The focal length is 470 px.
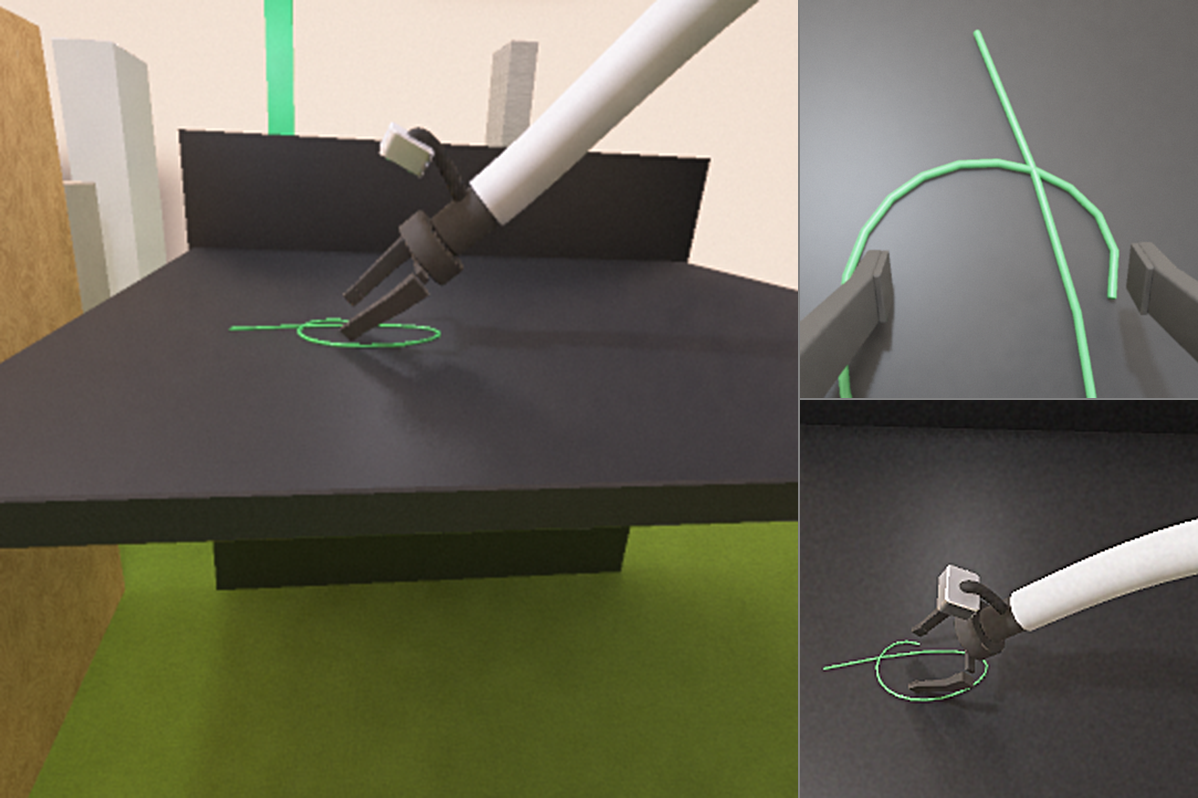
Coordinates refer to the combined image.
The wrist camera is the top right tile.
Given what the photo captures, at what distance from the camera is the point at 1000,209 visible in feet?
0.600

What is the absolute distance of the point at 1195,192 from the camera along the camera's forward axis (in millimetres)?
207

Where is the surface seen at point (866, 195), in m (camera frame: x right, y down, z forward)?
(-0.049, -0.001, 0.173)

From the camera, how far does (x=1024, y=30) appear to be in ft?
0.744

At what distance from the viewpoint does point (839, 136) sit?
0.593ft

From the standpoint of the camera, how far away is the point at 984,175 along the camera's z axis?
0.616 feet

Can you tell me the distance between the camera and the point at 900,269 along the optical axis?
0.539 feet

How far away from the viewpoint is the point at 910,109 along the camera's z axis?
7.61 inches

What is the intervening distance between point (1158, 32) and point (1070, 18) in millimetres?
48

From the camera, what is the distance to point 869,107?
189 mm

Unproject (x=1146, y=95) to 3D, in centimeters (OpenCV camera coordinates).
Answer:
(7.0, -4.9, 22.6)

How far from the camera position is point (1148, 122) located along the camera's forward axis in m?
0.219

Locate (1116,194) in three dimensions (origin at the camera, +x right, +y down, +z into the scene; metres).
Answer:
(0.049, -0.002, 0.198)

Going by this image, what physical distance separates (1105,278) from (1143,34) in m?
0.135
